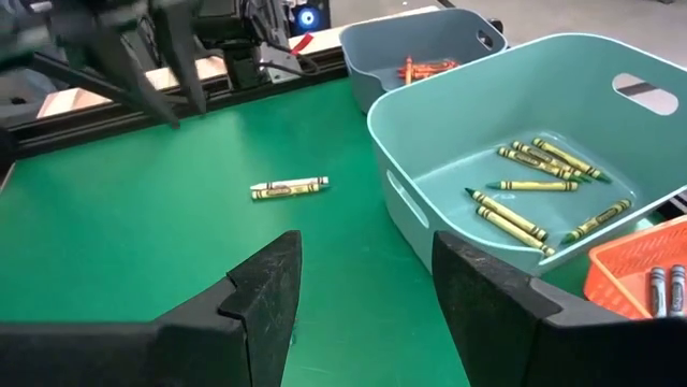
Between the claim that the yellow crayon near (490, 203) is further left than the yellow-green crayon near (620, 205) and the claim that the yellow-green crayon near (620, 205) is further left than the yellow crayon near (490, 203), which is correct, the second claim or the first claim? the first claim
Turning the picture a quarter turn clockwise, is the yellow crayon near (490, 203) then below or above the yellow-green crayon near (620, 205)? above
